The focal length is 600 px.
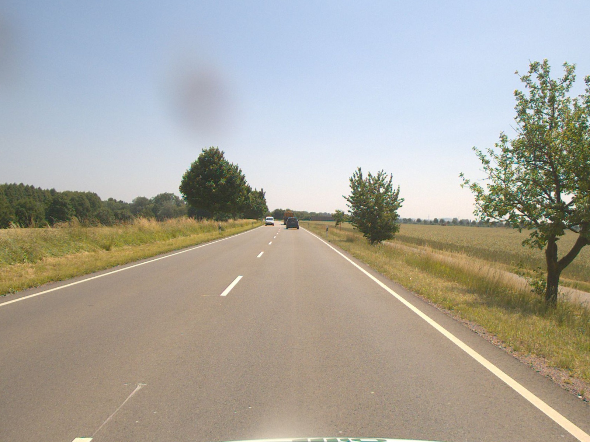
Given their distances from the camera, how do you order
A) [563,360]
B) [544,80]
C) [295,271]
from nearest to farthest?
[563,360], [544,80], [295,271]

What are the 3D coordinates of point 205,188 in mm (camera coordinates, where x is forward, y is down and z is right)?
(62836, -3288, -9455)

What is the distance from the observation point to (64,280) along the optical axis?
14.6 metres

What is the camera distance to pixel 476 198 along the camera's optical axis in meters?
14.7

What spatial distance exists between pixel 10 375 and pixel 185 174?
61.4 meters

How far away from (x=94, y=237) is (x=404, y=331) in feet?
61.0

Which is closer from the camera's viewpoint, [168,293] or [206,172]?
[168,293]

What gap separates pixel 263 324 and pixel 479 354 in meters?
3.28

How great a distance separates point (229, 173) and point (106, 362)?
59524mm

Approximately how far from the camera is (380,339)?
306 inches

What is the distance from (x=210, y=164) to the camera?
64179 mm

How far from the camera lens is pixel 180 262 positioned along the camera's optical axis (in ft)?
68.9

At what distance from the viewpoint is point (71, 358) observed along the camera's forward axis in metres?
6.56

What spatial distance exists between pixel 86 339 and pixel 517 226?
899 centimetres

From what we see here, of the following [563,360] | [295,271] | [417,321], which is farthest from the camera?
[295,271]

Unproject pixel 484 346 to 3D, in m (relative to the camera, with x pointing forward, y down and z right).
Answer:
(7.33, 1.48, 2.35)

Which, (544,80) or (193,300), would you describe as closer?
(193,300)

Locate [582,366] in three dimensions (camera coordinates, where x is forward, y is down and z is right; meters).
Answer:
(6.49, 1.53, 3.16)

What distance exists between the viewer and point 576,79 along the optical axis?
13.8 metres

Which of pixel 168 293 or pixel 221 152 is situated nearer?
pixel 168 293

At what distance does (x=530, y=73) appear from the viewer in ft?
44.7

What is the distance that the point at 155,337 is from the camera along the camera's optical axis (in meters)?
7.76

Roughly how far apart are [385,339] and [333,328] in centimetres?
94
